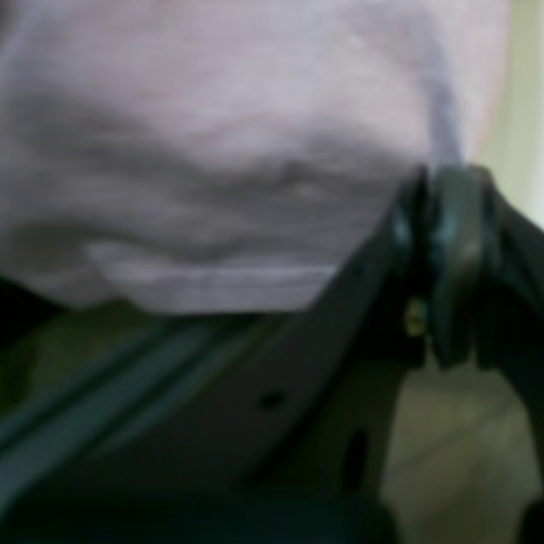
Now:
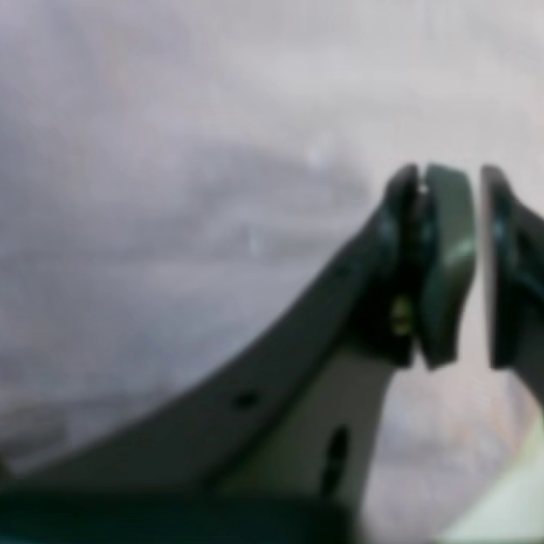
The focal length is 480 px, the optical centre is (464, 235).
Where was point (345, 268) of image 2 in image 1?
on the gripper
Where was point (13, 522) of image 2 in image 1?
on the gripper
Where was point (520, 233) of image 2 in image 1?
on the gripper
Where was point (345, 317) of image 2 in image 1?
on the gripper
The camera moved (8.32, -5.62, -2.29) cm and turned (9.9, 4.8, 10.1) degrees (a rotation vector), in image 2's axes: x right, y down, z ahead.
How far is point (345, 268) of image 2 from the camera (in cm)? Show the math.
Match in image 1: it moves with the camera, so can't triangulate
Estimated depth ≈ 8.6 cm
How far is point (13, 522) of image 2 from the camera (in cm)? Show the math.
Match in image 1: it moves with the camera, so can't triangulate
Estimated depth ≈ 3.8 cm
